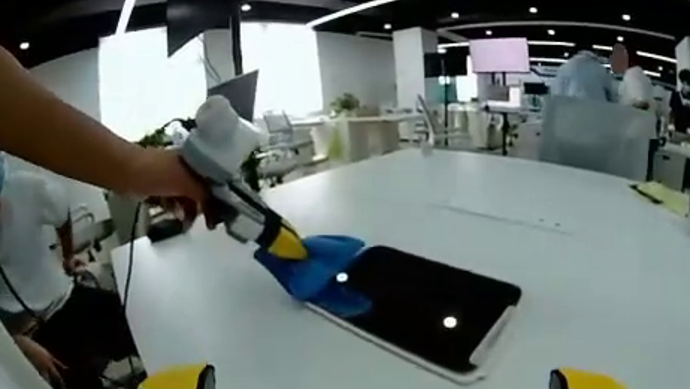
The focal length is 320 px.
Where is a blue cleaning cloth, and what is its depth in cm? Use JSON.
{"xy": [308, 279], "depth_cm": 35.2}
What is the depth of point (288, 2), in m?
3.86
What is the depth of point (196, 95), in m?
3.70
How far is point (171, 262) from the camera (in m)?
0.48
